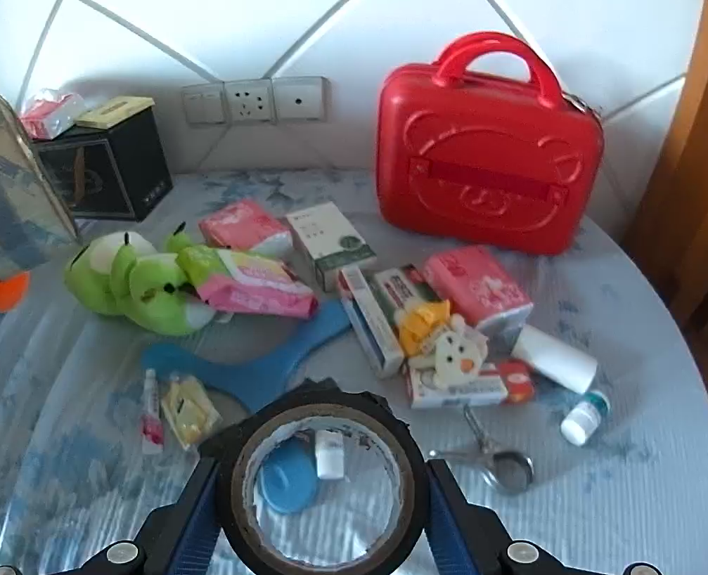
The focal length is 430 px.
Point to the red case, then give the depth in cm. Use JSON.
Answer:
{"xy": [487, 157], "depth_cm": 51.3}

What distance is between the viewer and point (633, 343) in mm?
509

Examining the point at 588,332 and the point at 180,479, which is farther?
the point at 588,332

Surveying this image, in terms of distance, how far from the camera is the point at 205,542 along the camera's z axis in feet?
0.278

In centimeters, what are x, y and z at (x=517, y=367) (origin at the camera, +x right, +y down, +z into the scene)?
(18.3, 8.5, 45.2)

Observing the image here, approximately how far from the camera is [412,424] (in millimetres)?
428

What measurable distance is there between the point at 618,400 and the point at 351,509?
348mm

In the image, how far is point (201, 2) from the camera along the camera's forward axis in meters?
0.565

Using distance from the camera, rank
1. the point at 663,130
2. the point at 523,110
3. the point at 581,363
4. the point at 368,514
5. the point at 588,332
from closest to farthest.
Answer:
the point at 368,514, the point at 581,363, the point at 523,110, the point at 588,332, the point at 663,130

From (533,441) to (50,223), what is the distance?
0.459 m

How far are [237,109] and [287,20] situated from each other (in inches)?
7.35

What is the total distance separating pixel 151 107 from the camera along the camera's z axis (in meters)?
0.636

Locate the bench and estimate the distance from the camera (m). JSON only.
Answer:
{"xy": [578, 508], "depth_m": 0.357}

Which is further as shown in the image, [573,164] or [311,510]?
[573,164]

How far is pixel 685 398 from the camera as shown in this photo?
0.445 meters

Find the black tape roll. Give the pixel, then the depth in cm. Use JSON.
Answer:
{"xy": [325, 501], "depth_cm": 37.0}

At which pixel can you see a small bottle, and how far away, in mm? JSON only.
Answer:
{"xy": [586, 417], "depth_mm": 399}

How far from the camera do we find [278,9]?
22.84 inches

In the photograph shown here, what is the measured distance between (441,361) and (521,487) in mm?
154

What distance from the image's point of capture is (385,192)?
1.967 feet

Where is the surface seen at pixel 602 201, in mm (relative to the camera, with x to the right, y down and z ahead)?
(501, -191, 761)
